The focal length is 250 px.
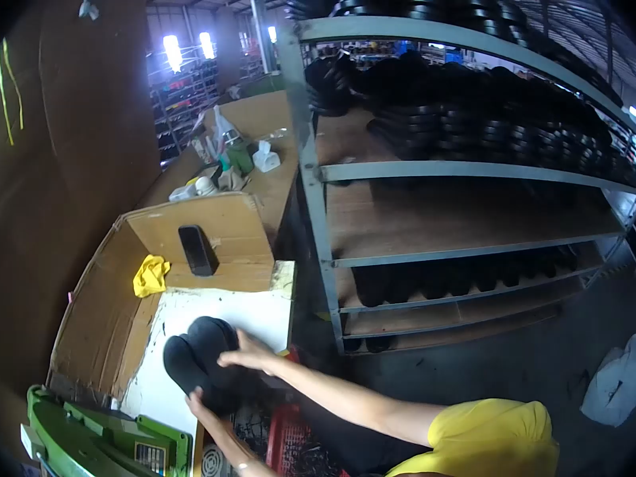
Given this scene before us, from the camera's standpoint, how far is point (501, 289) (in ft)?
2.297

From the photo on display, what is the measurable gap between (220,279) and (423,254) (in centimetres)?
57.8

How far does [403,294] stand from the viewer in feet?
2.356

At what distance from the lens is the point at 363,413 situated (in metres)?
0.340

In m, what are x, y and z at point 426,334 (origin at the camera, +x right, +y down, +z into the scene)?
(0.509, 0.451, 1.006)

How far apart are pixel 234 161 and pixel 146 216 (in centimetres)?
59.9

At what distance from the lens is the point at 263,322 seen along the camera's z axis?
575 millimetres

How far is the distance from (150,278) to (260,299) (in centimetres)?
42.6

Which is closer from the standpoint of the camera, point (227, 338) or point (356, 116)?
point (227, 338)

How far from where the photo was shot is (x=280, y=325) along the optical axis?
56.7 centimetres

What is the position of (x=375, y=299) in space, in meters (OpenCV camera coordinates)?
(0.176, 0.186, 0.724)

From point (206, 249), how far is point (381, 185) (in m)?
0.572

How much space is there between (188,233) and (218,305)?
8.86 inches

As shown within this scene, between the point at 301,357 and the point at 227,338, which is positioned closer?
the point at 227,338

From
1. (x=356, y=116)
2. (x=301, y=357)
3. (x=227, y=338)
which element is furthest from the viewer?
(x=301, y=357)

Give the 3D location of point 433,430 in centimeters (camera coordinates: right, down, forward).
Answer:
(14.4, 23.6, 20.7)

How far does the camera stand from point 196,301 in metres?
0.651

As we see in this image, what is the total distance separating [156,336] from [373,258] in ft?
2.218

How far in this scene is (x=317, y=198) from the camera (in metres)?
0.422

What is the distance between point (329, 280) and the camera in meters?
0.606

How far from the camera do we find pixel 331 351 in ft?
4.203

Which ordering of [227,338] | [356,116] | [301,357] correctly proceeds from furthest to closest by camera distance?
[301,357]
[356,116]
[227,338]
